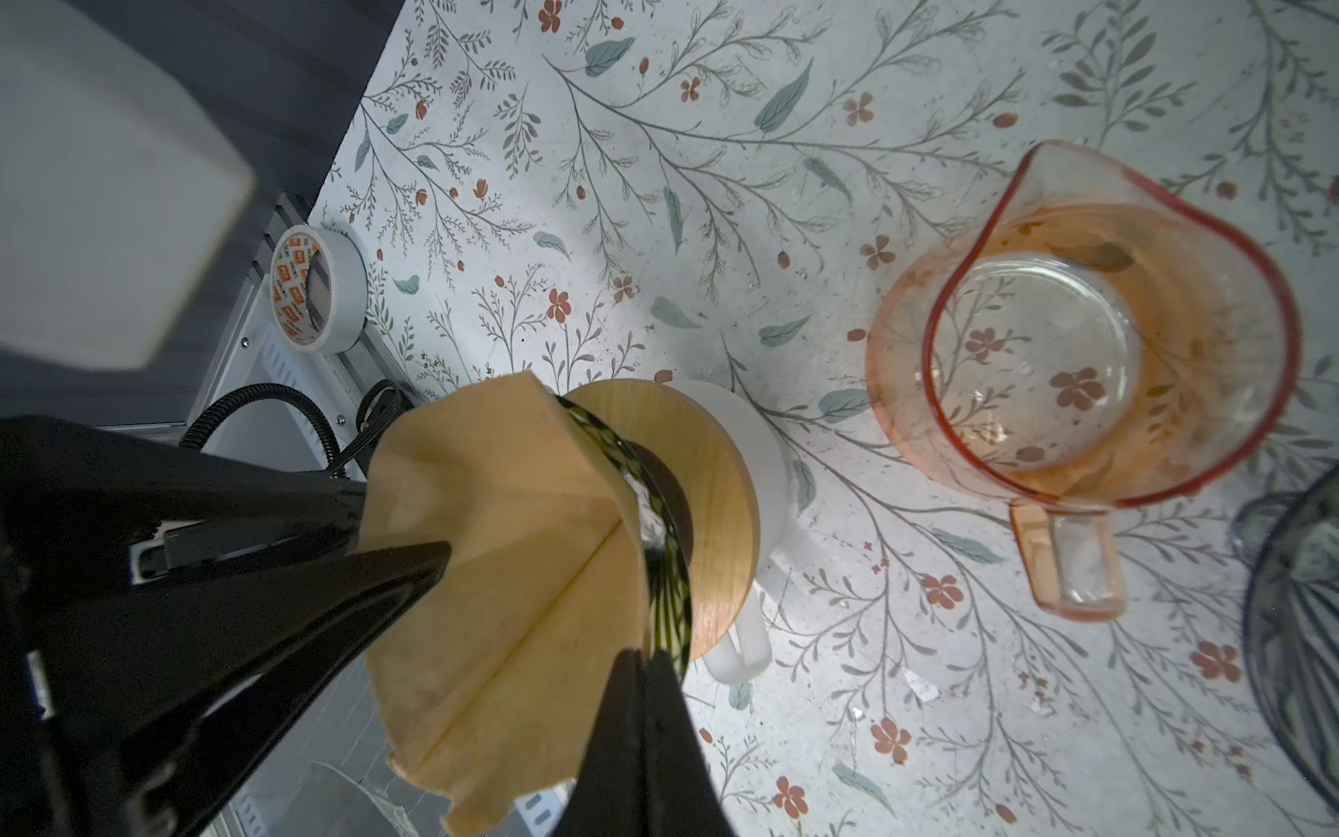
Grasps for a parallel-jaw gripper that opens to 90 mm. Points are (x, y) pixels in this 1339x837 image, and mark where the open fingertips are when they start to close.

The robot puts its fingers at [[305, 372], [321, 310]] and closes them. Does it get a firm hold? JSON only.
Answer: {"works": true}

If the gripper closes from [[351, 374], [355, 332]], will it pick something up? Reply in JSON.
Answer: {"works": false, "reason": "finger_hits_object"}

